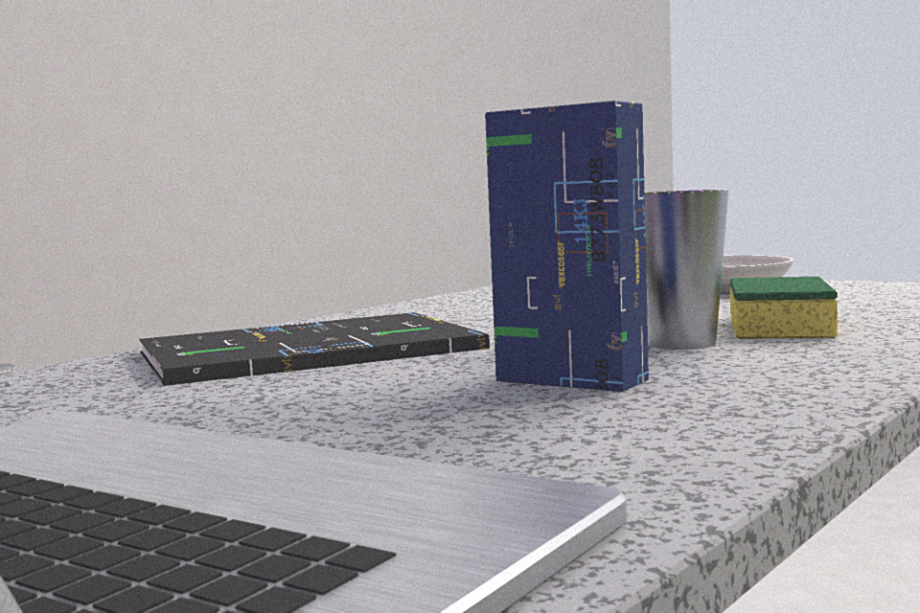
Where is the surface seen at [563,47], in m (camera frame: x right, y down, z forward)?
(0.550, -1.372, 5.363)

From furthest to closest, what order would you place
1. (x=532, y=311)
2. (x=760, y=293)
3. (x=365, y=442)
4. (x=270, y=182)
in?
(x=270, y=182)
(x=760, y=293)
(x=532, y=311)
(x=365, y=442)

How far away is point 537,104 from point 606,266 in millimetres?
4767

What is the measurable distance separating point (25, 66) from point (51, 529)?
349.8cm

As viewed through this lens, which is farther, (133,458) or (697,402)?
(697,402)

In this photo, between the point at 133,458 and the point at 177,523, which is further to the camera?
the point at 133,458

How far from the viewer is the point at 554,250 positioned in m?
0.617

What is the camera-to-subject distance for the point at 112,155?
3.696m

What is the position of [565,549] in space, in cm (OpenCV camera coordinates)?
(3.5, 8.0, 33.3)

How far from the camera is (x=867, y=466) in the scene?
0.489 meters

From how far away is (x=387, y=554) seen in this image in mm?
320

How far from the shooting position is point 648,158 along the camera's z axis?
19.452ft

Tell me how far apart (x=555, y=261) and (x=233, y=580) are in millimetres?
356

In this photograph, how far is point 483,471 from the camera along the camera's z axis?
40.9 cm

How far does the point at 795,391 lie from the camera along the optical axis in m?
0.585

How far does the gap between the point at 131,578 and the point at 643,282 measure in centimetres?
39.1

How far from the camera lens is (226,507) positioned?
14.90 inches
